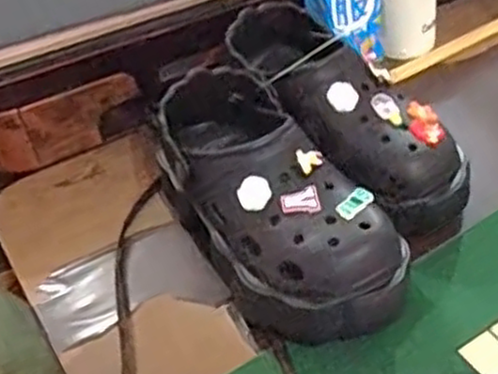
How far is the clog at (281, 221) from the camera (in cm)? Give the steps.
Edge pixels: (190, 71), (365, 334)
True size ≈ 23.5 cm
Size in pixels = √((365 − 190)² + (334 − 71)²) = 316 px
Focal length ≈ 740 px
Depth = focal length × true size ÷ size in pixels = 740 × 23.5 ÷ 316 = 55.0 cm
